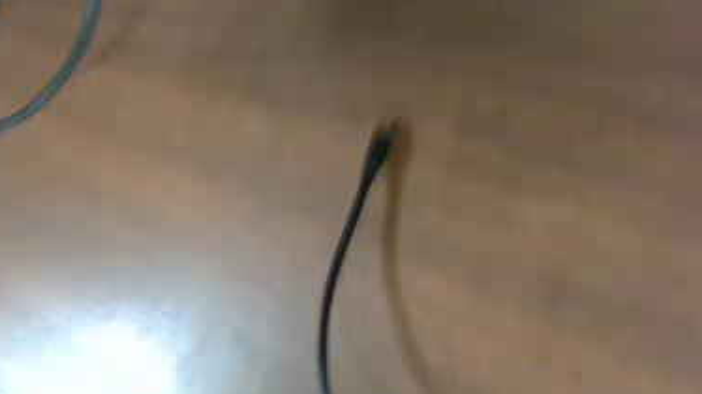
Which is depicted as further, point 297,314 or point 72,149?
point 72,149

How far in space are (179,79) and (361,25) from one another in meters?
0.12

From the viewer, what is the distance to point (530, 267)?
0.24m

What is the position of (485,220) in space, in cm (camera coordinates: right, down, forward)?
(5.3, 1.0, 25.6)

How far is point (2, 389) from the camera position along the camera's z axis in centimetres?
39.0

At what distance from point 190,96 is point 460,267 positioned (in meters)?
0.19

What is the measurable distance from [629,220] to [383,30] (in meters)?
0.14

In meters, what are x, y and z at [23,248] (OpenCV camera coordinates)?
(-0.233, 0.037, 0.407)

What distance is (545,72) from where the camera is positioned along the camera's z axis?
10.11 inches

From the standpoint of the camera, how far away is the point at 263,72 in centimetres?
32.9

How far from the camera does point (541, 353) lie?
23.6cm

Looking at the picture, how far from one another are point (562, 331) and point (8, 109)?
0.43m

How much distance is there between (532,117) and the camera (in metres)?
0.26

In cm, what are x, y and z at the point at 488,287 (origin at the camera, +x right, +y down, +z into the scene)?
(5.4, 3.6, 25.0)

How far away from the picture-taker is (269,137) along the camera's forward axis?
31.9 cm

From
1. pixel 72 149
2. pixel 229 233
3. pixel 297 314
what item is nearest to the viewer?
pixel 297 314

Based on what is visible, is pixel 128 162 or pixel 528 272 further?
pixel 128 162

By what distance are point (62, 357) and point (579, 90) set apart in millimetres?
327

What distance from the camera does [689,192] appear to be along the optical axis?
224mm

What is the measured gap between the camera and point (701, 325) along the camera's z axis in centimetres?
21.5

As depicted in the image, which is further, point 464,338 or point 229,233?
point 229,233

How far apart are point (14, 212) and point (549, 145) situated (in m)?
0.37

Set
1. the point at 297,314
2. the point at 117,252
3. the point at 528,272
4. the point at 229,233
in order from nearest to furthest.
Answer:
1. the point at 528,272
2. the point at 297,314
3. the point at 229,233
4. the point at 117,252
